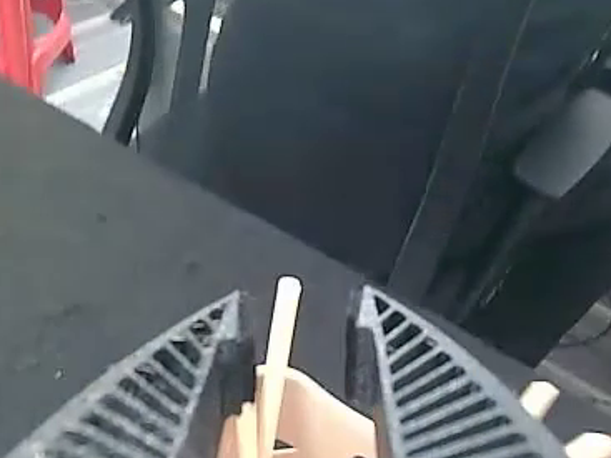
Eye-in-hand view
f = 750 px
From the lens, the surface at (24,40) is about 136 cm away.
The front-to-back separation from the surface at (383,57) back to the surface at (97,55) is 101 cm.
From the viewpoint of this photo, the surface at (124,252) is 42 cm away.
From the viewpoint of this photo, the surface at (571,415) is 39 cm away.
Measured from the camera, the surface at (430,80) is 59 cm away.
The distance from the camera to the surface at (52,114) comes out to 49 cm.
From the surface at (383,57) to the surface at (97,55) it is 115 cm.
